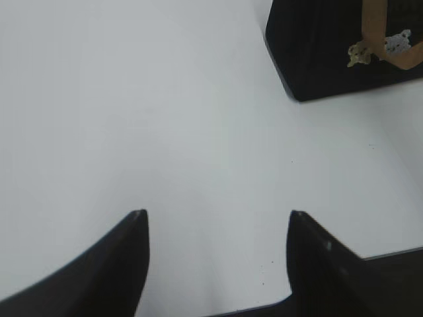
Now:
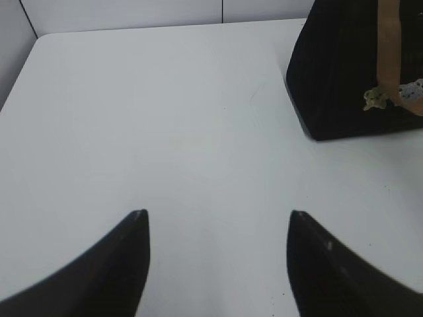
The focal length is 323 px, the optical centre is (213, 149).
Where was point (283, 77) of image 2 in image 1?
[263, 34]
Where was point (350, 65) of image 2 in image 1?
[334, 18]
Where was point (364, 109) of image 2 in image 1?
[348, 65]
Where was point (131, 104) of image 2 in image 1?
[101, 73]
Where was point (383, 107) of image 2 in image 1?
[368, 62]
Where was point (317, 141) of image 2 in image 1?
[300, 102]
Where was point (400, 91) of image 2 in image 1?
[386, 44]
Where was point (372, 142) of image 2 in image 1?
[356, 99]
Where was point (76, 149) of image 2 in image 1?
[45, 127]
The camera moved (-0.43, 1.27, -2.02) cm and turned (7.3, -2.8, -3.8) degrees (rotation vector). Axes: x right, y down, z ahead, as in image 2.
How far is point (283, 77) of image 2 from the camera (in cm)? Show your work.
In image 1: (263, 34)
Lens distortion: small
Without the rotation = (263, 34) rotated by (-7.3, 2.8, 3.8) degrees = (283, 82)
Shift in y = 82 − 77 = 5 px, too small to triangulate
Depth by eye ≈ 56.1 cm
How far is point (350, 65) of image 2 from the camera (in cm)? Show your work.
In image 1: (334, 18)
Lens distortion: small
Without the rotation = (334, 18) rotated by (-7.3, 2.8, 3.8) degrees = (354, 70)
Shift in y = 70 − 65 = 5 px, too small to triangulate
Depth by eye ≈ 38.9 cm
